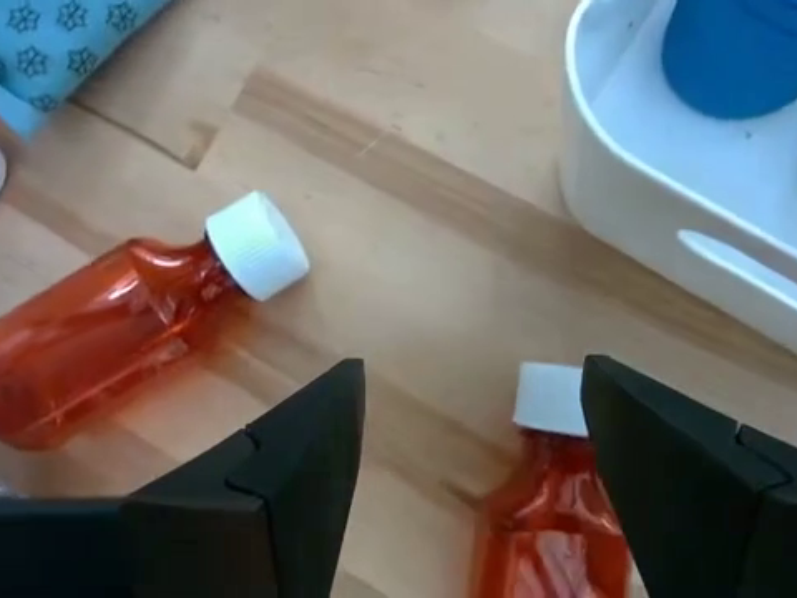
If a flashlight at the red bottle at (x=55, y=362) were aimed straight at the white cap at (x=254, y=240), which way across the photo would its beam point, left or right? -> Right.
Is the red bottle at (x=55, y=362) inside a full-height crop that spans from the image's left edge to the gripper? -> Yes.
